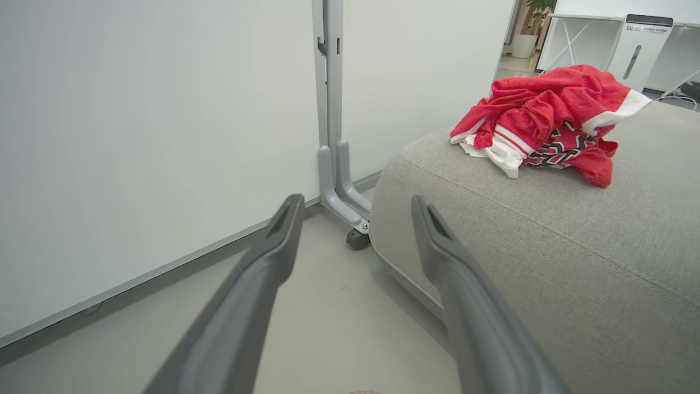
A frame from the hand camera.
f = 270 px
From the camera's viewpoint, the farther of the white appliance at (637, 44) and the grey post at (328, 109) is the white appliance.
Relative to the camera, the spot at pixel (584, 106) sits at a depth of 320 millimetres.
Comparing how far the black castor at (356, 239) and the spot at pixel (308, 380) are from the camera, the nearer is the spot at pixel (308, 380).
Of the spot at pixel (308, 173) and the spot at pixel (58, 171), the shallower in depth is the spot at pixel (58, 171).
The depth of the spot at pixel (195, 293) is 598 millimetres.
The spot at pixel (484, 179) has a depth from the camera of 397 millimetres.
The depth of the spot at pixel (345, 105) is 735 millimetres.
